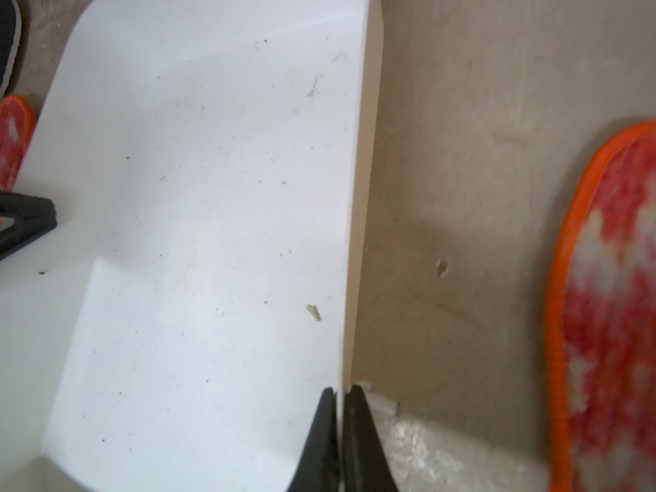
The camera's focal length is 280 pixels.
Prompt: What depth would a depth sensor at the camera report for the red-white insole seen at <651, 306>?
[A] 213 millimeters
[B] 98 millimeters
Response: B

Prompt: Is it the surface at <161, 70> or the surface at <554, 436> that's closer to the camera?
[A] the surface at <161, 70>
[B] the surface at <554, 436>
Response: B

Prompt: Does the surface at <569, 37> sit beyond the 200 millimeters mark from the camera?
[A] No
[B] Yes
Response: A

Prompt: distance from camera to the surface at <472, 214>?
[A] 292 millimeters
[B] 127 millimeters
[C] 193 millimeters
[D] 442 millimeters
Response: B

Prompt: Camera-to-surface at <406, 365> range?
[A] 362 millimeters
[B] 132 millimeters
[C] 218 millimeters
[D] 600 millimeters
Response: B

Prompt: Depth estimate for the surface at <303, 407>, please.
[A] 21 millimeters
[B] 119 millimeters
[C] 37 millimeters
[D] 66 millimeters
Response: B

